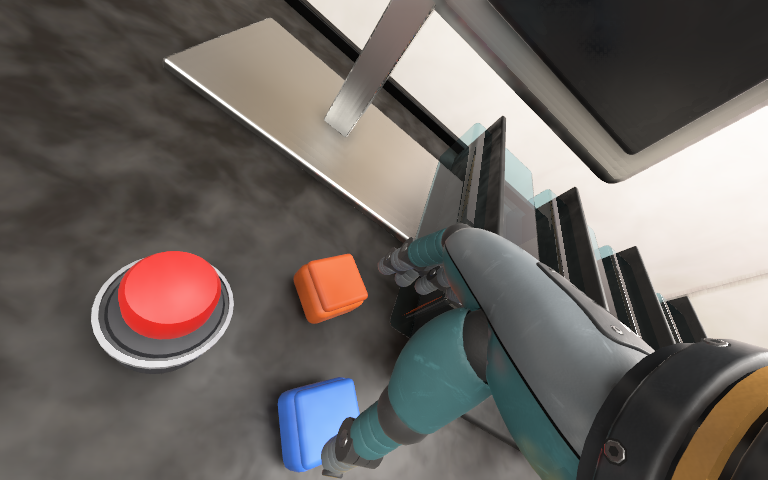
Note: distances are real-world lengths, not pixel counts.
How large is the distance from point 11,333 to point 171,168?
164 millimetres

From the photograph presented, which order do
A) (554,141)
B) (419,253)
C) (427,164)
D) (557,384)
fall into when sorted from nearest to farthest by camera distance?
(557,384) < (419,253) < (427,164) < (554,141)

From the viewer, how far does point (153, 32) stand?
347mm

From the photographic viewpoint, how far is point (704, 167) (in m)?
1.603

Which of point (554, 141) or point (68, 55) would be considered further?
point (554, 141)

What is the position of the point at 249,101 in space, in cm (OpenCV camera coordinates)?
(-16.1, -16.6, 36.1)

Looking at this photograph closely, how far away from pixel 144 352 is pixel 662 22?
44.9cm

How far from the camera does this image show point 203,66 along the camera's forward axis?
34.6 cm

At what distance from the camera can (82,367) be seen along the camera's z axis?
196 mm

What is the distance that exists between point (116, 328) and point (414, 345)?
18.0cm

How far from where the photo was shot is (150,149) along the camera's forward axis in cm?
28.4

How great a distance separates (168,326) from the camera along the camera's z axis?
160 millimetres

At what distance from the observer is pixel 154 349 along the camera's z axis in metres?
0.179

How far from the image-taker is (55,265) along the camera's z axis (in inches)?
8.29

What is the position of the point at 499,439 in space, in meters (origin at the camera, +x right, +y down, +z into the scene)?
(0.135, 0.234, 0.354)

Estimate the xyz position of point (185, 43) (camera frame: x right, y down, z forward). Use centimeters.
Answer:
(-24.1, -23.8, 36.6)

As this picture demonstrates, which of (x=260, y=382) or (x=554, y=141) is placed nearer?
(x=260, y=382)

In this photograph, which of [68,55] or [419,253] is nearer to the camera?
[419,253]

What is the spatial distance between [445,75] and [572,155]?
86.7 cm

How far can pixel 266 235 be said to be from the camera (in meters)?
0.311

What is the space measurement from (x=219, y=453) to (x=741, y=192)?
8.312 feet

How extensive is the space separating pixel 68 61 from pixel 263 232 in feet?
0.761

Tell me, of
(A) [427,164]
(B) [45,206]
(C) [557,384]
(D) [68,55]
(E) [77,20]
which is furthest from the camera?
(A) [427,164]
